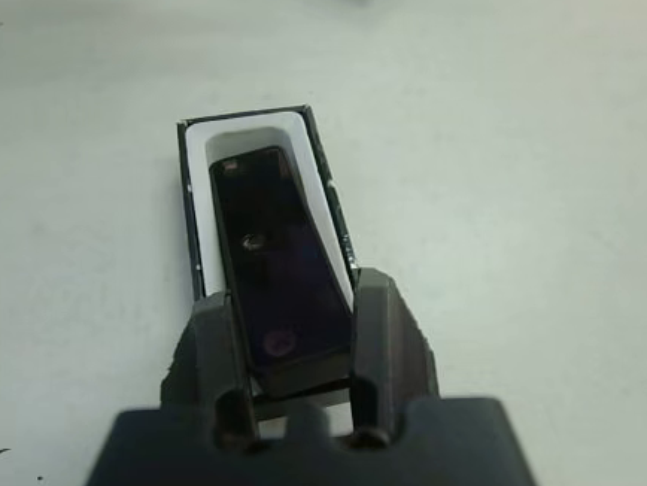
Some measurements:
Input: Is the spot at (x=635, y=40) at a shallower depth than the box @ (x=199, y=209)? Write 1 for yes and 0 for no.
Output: 0
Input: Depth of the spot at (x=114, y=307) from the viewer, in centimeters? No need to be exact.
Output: ~14 cm
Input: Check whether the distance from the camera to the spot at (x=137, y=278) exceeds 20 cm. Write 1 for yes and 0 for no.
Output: 0
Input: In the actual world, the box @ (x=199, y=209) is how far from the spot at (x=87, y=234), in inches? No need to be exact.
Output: ~2 in
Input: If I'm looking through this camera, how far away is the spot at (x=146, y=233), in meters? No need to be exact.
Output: ~0.16 m
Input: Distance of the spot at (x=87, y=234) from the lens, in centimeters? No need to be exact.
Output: ~16 cm
